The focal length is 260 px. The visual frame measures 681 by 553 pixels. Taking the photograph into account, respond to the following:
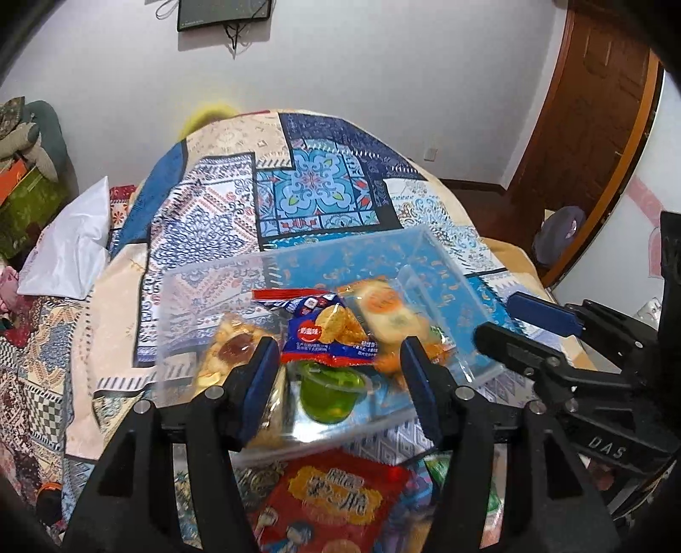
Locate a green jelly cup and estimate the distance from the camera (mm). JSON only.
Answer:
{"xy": [330, 394], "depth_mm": 168}

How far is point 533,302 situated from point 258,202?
0.372 metres

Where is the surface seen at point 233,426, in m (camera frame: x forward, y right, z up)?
(0.064, -0.032, -0.046)

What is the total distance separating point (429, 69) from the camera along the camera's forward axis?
1028mm

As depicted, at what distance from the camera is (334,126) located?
0.493m

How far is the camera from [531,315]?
14.0 cm

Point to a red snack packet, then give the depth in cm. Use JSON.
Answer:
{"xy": [336, 498], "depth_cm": 12.9}

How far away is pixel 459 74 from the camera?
3.469 ft

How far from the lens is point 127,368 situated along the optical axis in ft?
0.632

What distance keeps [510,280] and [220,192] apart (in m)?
0.458

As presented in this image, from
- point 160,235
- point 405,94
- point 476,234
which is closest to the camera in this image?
point 160,235

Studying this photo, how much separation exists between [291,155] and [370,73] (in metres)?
1.019

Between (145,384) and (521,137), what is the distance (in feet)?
7.768

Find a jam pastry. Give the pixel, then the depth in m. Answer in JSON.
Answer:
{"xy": [230, 349], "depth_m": 0.155}

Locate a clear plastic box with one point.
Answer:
(426, 251)

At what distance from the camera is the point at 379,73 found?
1018mm

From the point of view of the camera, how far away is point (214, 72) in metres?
0.794

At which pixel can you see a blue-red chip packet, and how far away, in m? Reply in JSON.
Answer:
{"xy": [324, 328], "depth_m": 0.178}

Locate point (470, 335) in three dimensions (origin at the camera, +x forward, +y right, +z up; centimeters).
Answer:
(25.9, 14.3, -6.8)

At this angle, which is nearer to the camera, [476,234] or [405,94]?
[476,234]

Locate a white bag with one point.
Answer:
(72,251)

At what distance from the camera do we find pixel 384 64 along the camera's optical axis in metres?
0.980

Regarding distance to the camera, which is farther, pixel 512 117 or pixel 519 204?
pixel 519 204
